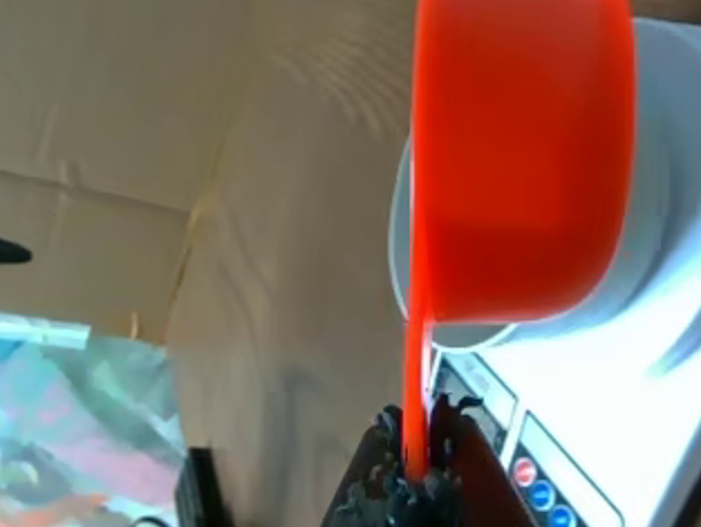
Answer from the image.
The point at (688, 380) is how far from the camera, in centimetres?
The point at (688, 380) sits about 22.6 centimetres away.
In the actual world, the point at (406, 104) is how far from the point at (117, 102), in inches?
Estimated: 22.8 inches.
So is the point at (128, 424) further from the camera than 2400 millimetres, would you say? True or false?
False
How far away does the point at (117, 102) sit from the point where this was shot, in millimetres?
The camera is 964 millimetres from the point at (117, 102).
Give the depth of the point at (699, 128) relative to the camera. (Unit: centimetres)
About 22.0 centimetres from the camera.
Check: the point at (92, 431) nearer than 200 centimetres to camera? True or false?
True
